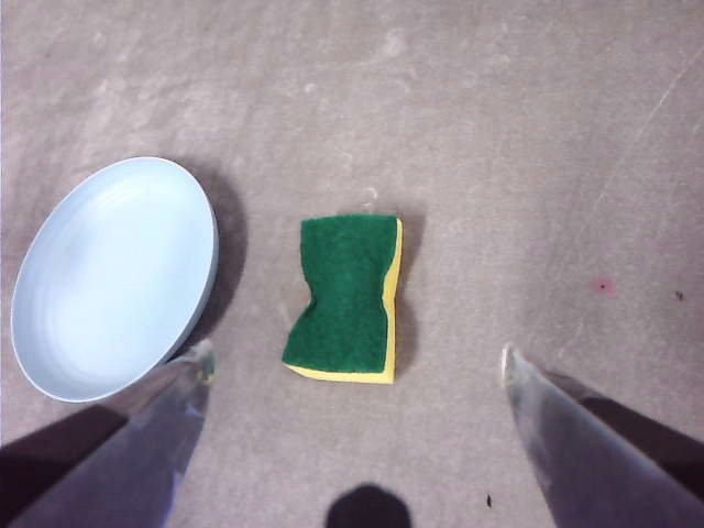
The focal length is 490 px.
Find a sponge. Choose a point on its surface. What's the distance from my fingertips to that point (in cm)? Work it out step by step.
Where the fingertips would meet: at (360, 358), depth ≈ 13.4 cm
Sponge: at (343, 295), depth ≈ 30.2 cm
Ahead = object depth - fingertip depth = 30.2 - 13.4 = 16.8 cm
Right of the fingertips ≈ -1.0 cm
Down from the fingertips ≈ -0.6 cm
Total distance = √(ahead² + right² + down²) = √(16.8² + (-1.0)² + (-0.6)²) = 16.8 cm
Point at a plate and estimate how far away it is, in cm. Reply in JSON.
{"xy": [113, 276], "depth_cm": 41.4}
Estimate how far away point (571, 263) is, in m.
0.293
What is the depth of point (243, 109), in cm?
43.6
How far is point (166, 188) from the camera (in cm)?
41.6
